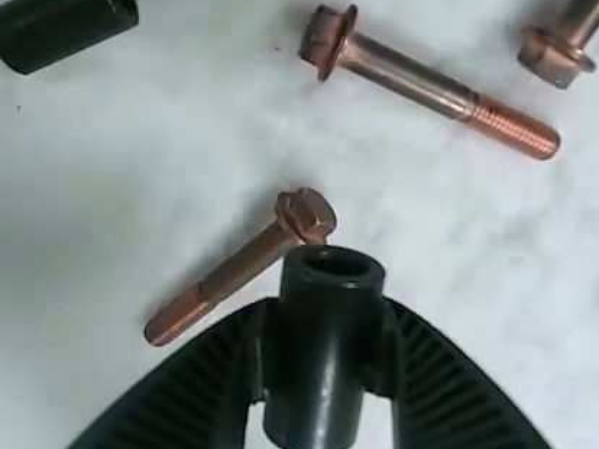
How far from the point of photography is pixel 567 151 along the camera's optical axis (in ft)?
0.571

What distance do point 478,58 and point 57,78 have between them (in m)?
0.113

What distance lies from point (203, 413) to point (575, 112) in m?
0.129

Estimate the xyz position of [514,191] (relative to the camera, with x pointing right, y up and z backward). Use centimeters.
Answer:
(6.0, 0.9, -18.0)

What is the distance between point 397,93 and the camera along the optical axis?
16.5 cm

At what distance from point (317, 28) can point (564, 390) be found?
137mm

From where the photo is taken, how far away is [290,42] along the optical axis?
0.560 ft

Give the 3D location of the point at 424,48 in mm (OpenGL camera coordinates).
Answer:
(32, 46, -167)

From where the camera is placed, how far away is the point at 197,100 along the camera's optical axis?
0.180 meters

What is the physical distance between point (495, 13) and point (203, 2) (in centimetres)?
7.4

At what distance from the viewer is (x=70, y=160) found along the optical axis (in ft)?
0.626

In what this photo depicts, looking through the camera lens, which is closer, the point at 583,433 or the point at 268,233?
the point at 268,233

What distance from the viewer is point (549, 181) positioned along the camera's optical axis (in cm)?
17.8

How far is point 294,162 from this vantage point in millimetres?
184

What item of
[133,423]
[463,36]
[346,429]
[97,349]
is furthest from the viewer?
[97,349]

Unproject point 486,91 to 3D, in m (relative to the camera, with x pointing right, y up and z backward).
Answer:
(0.049, 0.035, -0.170)

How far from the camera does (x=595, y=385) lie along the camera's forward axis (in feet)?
0.664

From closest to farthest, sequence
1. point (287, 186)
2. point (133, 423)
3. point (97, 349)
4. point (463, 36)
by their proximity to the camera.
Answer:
point (133, 423) < point (463, 36) < point (287, 186) < point (97, 349)

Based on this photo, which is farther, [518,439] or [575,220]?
[575,220]

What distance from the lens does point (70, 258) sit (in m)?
0.203

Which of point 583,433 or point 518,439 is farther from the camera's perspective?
point 583,433

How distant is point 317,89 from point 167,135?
0.044 metres

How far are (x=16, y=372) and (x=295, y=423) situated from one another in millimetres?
138
